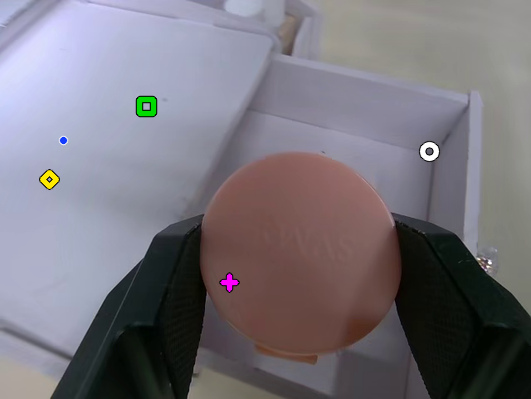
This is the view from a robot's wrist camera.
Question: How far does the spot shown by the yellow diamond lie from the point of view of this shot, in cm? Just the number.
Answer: 11.6

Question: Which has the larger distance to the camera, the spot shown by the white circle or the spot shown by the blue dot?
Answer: spot shown by the white circle

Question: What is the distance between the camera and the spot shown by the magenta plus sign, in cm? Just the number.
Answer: 7.9

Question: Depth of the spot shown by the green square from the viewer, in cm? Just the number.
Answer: 13.4

